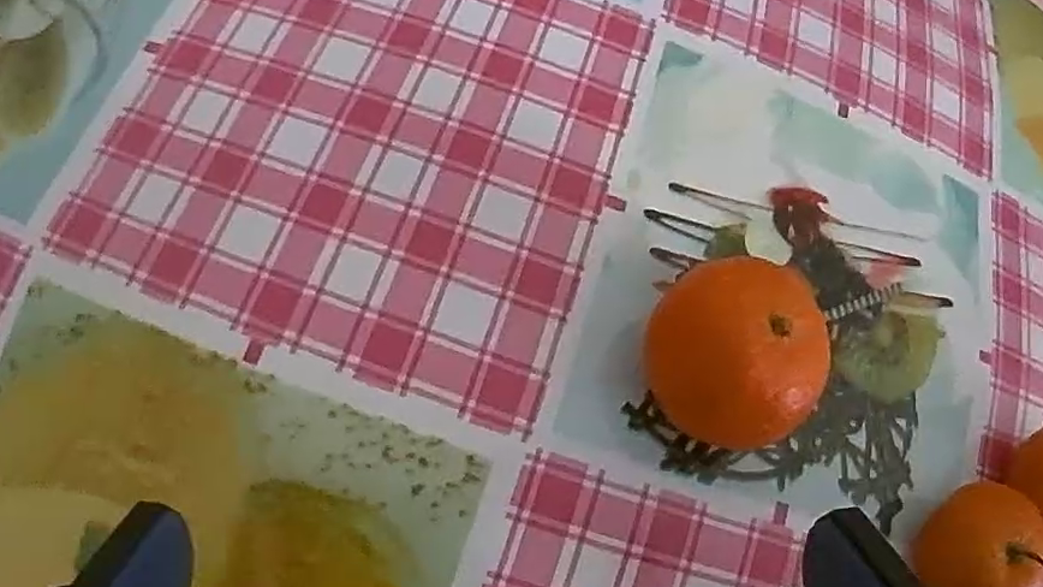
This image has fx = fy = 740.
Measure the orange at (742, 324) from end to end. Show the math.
Real size ≈ 4.0 cm
Edge pixels: (718, 447), (756, 257)
Size in the image = √((756 - 718)² + (447 - 257)²) = 194 px
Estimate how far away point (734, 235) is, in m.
0.18
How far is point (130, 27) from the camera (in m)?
0.18
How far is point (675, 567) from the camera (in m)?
0.15
